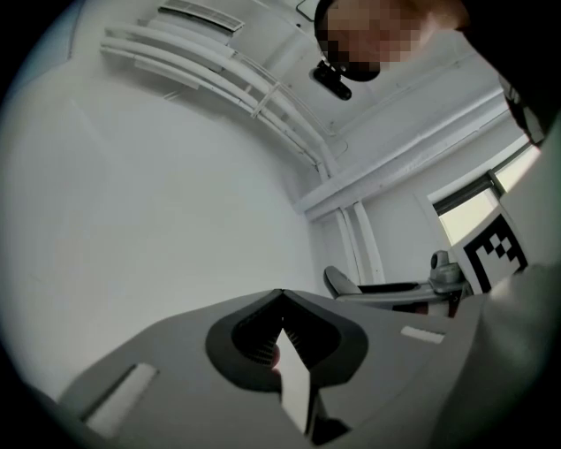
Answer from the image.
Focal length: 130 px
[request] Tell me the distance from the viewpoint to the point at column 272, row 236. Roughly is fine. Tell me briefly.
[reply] The depth is 101cm.
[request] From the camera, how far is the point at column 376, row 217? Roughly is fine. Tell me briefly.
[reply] Roughly 118cm from the viewpoint.
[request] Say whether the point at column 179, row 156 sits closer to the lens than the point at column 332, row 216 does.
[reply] yes
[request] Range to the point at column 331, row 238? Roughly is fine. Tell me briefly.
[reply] Close to 152cm.
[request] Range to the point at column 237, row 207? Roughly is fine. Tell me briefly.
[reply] 89cm from the camera.
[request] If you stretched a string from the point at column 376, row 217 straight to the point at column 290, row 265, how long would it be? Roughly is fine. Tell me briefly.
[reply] Around 99cm.
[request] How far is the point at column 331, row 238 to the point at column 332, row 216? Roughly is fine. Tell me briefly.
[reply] Looks like 26cm.
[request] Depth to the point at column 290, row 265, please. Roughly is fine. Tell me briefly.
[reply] It's about 101cm away.
